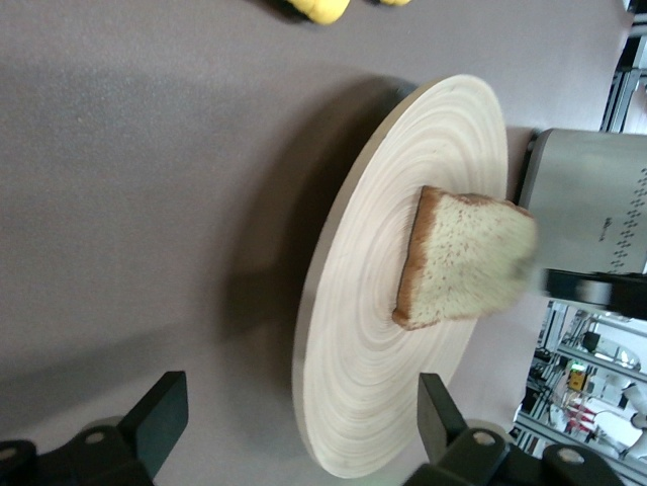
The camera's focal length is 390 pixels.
Q: Distance from camera: which is greater, point (107, 469) or point (397, 292)?
A: Between point (107, 469) and point (397, 292), the object deeper in the scene is point (397, 292).
Q: Which one is more distant from the lens: point (265, 156) or point (237, 54)?
A: Between point (237, 54) and point (265, 156), the one that lies farther from the camera is point (265, 156).
Q: I'd like the distance from the camera to point (34, 151). (in inches)
A: From the viewpoint of this photo, point (34, 151) is 4.9 inches away.
Q: Please verify whether the lens is less than 3.6 inches from point (247, 68). Write 1 for yes and 0 for no.
A: 0
Q: What's the straight distance from point (265, 156) over to point (247, 68), in inches?
A: Taking depth into account, point (265, 156) and point (247, 68) are 1.6 inches apart.
Q: What's the distance to point (552, 123) from the camera position, in inches?
A: Point (552, 123) sits 25.3 inches from the camera.
